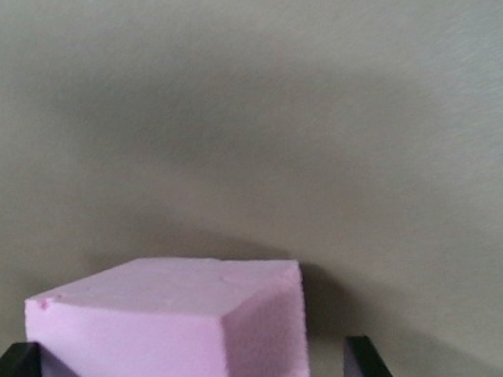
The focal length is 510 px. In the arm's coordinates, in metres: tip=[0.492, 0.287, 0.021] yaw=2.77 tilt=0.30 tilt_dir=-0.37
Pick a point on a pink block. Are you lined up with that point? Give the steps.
Pink block: at (177, 372)
Going straight down, the gripper lands at: (194, 345)
Error right in the image: about 0.011 m (measured parallel to the ground, though from here the point appears left of the landing spot)
Error up in the image: about 0.014 m (measured parallel to the ground, though from here the point appears below the landing spot)
Image right, in the arm's axes = (cos(yaw), sin(yaw)) = (cos(2.77), sin(2.77)) = (-0.932, 0.363)
Image up, in the arm's axes = (-sin(yaw), cos(yaw)) = (-0.363, -0.932)
Move = error right * image right + error up * image up = 0.011 * (-0.932, 0.363) + 0.014 * (-0.363, -0.932) = (-0.015, -0.009) m
Goal = tip + move = (0.492, 0.287) + (-0.015, -0.009) = (0.477, 0.278) m
Distance to move = sqrt((-0.015)^2 + (-0.009)^2) = 0.017 m
Lined up (within 0.02 m)? 0.017 < 0.02, so yes
